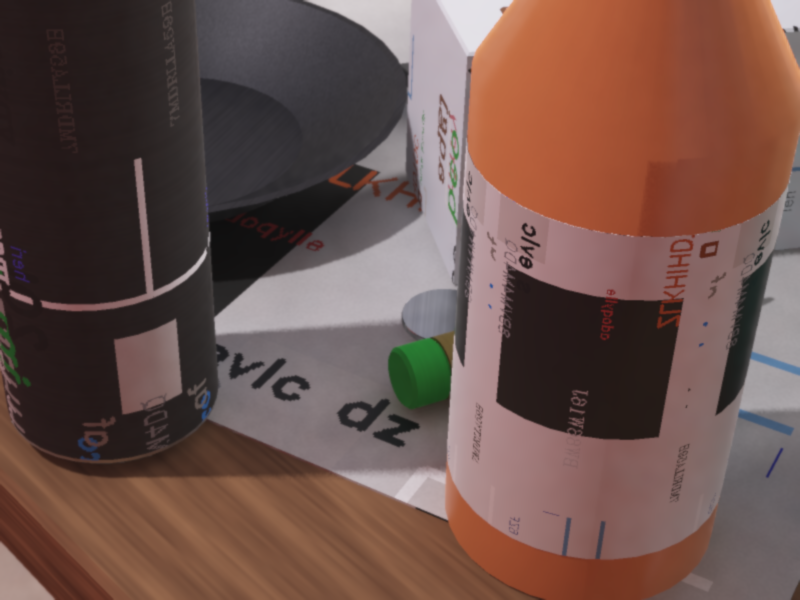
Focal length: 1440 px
how far is it pixel (601, 274) to pixel (582, 114)
In inches, please. Leave out the unit.
1.2
Along the camera's depth axis, how much farther is pixel (176, 139) than pixel (582, 114)? In inches, please. Leave out the unit.
2.2
Camera distance of pixel (530, 395)? In inches, please. Leave out the unit.
11.4
